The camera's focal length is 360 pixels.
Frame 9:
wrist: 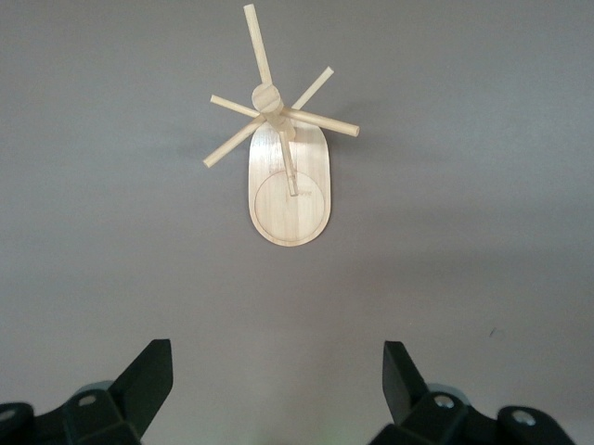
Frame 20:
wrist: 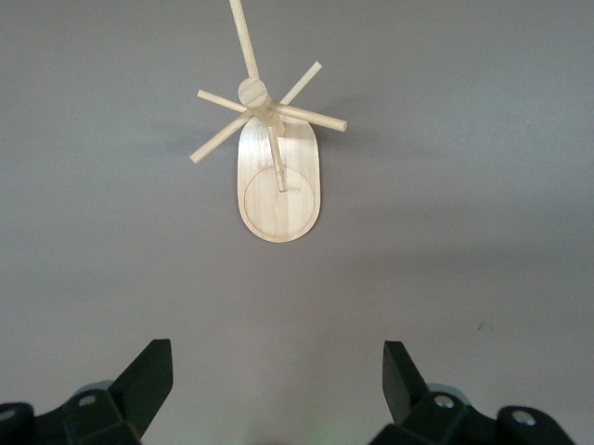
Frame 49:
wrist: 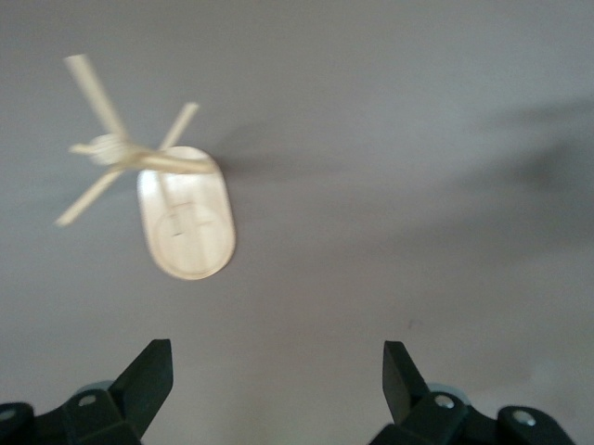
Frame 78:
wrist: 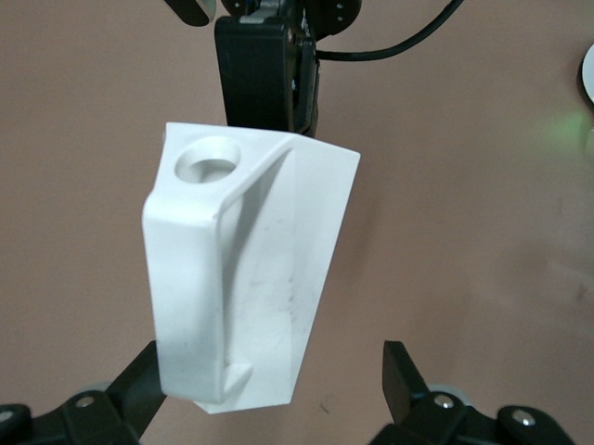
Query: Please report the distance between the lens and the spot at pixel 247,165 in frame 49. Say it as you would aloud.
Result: Sixty centimetres
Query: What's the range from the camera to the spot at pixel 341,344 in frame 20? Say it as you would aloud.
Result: Sixty-five centimetres
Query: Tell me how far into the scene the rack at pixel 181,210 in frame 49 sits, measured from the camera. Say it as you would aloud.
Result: Fifty-eight centimetres
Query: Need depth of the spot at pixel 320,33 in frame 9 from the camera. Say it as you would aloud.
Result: Fifty-seven centimetres
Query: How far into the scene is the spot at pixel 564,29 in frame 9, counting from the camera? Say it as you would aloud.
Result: Fifty-six centimetres
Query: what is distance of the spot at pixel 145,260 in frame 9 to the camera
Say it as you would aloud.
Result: Sixty-four centimetres
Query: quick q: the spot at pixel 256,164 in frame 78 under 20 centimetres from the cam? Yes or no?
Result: Yes
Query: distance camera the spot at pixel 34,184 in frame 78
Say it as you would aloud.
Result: Forty-nine centimetres
